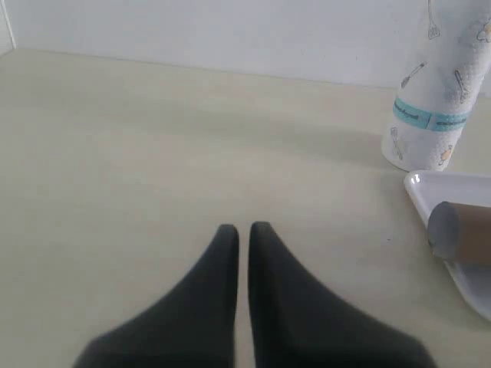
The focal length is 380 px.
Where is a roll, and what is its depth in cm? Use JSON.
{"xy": [436, 85], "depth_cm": 39.1}
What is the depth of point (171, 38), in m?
0.614
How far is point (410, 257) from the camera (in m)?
0.327
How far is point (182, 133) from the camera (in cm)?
46.9
